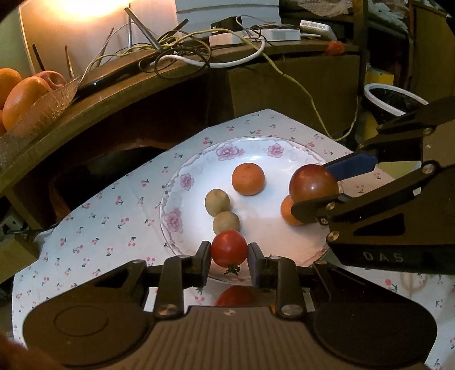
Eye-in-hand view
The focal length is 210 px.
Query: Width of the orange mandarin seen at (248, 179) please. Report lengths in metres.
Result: Around 0.036 m, I'd say.
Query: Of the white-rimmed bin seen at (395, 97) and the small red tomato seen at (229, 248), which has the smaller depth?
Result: the small red tomato
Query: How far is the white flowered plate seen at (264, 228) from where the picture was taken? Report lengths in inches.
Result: I'd estimate 7.9 in.
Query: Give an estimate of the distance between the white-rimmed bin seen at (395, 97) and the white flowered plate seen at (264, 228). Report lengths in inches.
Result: Close to 26.5 in.
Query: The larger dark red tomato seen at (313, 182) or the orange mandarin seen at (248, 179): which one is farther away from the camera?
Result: The orange mandarin, by depth.
